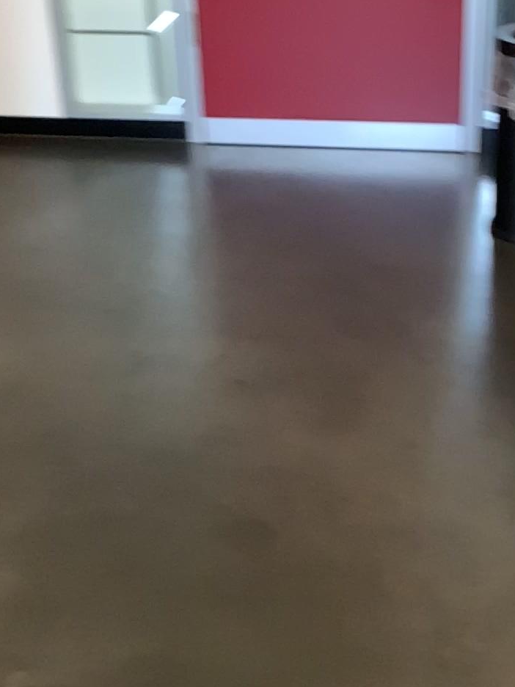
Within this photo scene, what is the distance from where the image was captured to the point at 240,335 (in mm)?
3065

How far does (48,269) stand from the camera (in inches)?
135

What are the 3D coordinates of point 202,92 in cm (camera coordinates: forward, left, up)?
(418, 20, 90)

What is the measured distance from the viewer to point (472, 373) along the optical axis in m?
2.85

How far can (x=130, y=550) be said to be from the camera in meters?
2.36

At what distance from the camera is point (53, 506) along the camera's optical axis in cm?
249

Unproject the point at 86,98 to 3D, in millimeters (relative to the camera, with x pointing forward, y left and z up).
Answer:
(4362, 647, 920)

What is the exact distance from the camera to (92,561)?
2.34m

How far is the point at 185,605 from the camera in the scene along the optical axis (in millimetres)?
2219

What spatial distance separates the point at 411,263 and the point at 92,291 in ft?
2.99

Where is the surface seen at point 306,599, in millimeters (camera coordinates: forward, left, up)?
(2219, -91, -463)

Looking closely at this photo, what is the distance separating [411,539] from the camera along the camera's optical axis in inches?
92.7

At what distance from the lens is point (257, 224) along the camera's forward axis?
12.0ft

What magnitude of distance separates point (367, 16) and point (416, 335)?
141 cm
